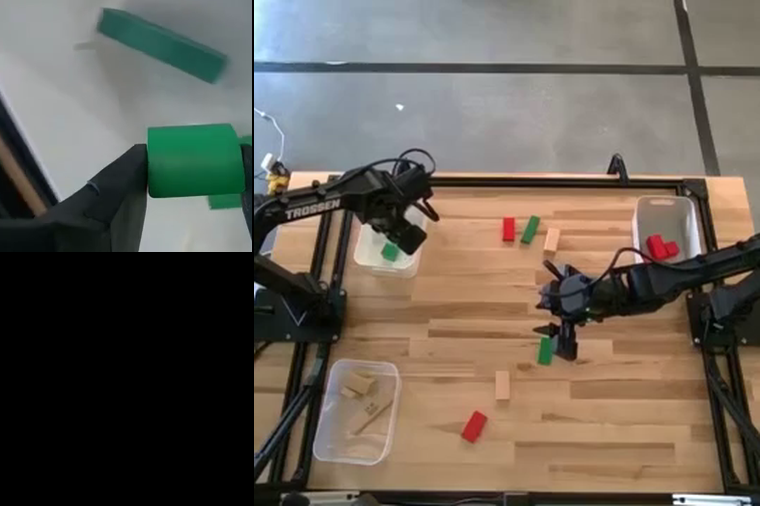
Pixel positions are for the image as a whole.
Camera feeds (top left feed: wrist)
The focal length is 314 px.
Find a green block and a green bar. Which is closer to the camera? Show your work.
Green block: at (194, 159), depth ~ 9.6 cm
Green bar: at (162, 44), depth ~ 17.1 cm
Compare the depths: 9.6 < 17.1
Closer to the camera: green block
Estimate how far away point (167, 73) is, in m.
0.192
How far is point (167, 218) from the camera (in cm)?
22.0
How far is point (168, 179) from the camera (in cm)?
9.6
